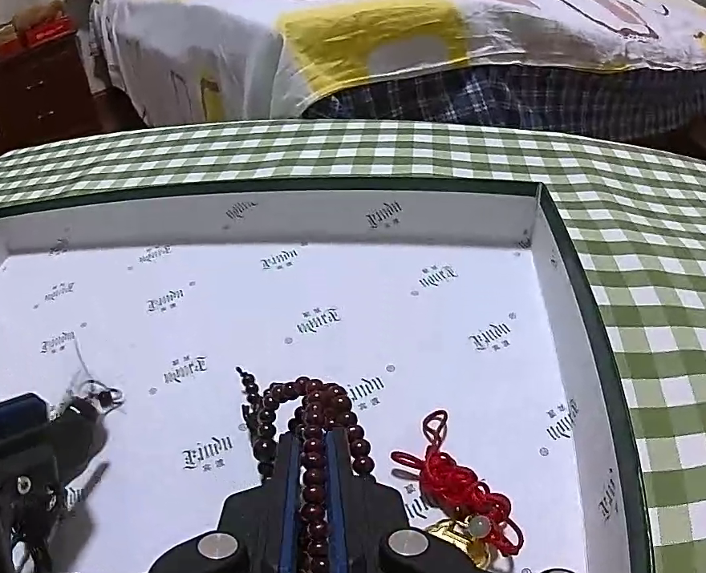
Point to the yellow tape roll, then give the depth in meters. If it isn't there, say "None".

None

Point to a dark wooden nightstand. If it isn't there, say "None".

x=34, y=90

